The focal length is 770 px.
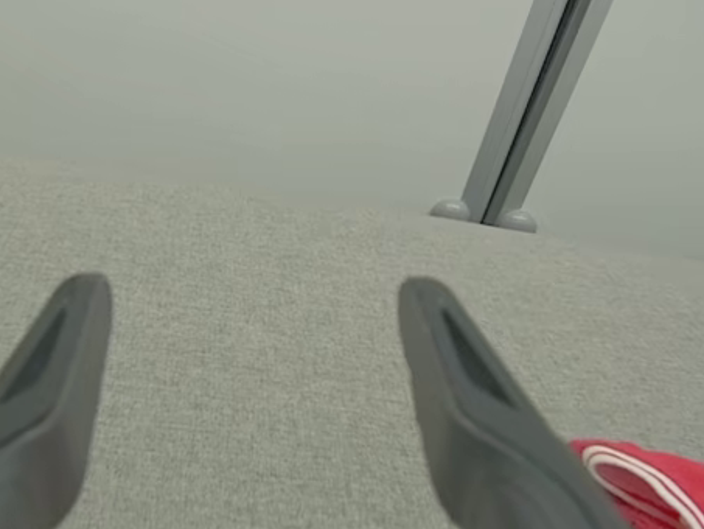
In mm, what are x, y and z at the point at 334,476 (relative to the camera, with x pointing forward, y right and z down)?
(254, -6, 70)

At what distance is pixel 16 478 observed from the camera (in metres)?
0.071

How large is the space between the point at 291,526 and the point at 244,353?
3.16 inches

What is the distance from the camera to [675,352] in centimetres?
37.2

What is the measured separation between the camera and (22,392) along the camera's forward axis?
79 mm

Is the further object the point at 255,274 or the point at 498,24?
the point at 498,24

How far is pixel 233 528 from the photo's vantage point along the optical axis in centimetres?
22.8

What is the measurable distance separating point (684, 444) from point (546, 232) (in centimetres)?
50.6

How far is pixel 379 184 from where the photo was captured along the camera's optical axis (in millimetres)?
753

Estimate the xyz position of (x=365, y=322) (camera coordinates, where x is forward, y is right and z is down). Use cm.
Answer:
(33.5, 0.6, 2.5)

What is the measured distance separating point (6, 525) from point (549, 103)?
71.8cm

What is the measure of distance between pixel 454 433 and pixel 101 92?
0.667 meters

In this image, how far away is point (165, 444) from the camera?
0.814ft

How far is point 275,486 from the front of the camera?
245 millimetres

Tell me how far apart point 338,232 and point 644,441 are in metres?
0.179

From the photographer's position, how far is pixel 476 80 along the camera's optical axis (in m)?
0.706

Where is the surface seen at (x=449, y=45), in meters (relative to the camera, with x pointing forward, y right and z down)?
(0.687, 0.086, -0.196)

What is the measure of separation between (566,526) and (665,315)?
1.195 feet

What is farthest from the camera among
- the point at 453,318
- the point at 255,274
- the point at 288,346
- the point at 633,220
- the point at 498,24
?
the point at 633,220

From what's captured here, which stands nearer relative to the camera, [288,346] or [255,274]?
[288,346]

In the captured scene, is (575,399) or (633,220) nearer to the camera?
(575,399)

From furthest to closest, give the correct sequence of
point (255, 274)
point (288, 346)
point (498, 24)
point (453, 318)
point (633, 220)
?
point (633, 220) > point (498, 24) > point (255, 274) > point (288, 346) > point (453, 318)

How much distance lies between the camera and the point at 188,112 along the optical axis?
695 mm
